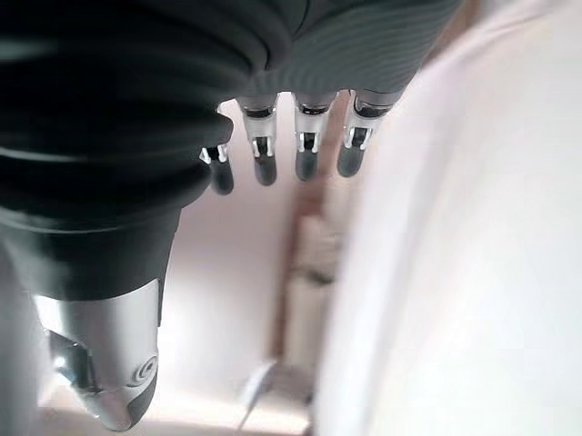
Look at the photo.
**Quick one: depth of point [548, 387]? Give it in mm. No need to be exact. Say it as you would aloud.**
Three hundred ninety millimetres.

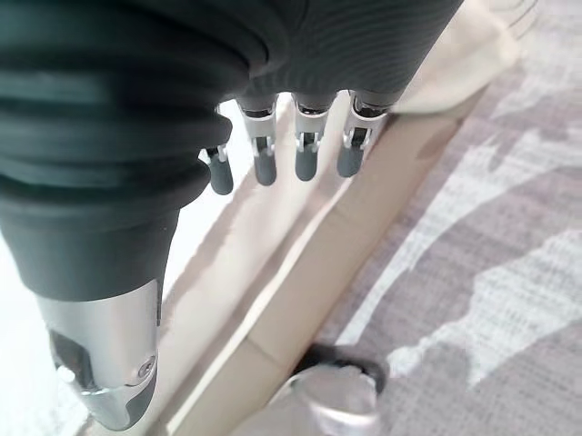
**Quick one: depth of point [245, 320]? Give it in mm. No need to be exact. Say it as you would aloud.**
Three hundred seventy-seven millimetres.

